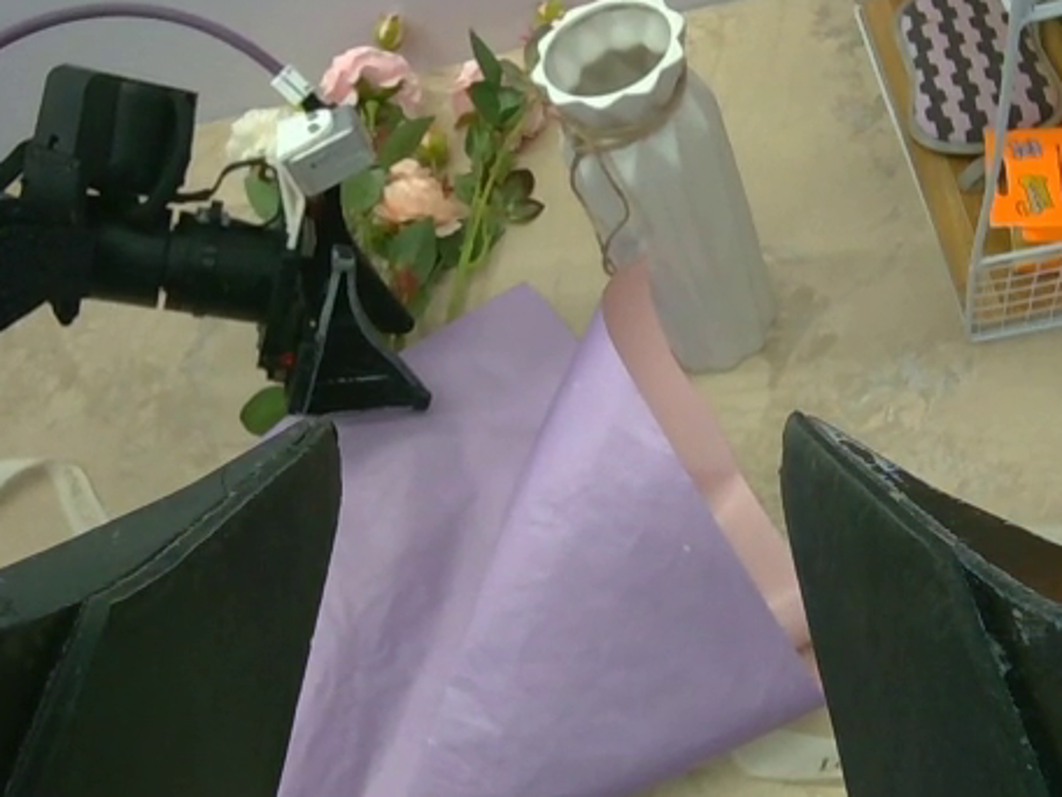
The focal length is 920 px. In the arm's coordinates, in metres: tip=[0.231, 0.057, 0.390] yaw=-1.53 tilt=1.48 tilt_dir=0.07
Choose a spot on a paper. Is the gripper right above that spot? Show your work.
Paper: at (550, 637)
Going straight down, the gripper lands at: (822, 777)
Gap right in the image ≈ -0.099 m
Gap up in the image ≈ 0.046 m
Image right, in the arm's axes = (cos(yaw), sin(yaw)) = (cos(-1.53), sin(-1.53)) = (0.041, -0.999)
Image up, in the arm's axes = (-sin(yaw), cos(yaw)) = (0.999, 0.041)
Move = gap right × image right + gap up × image up = -0.099 × (0.041, -0.999) + 0.046 × (0.999, 0.041) = (0.042, 0.101) m
Goal = tip + move = (0.231, 0.057) + (0.042, 0.101) = (0.273, 0.158) m
Length of the move = √(0.042² + 0.101²) = 0.109 m
Lined up (within 0.02 m)? 0.109 ≥ 0.02, so no
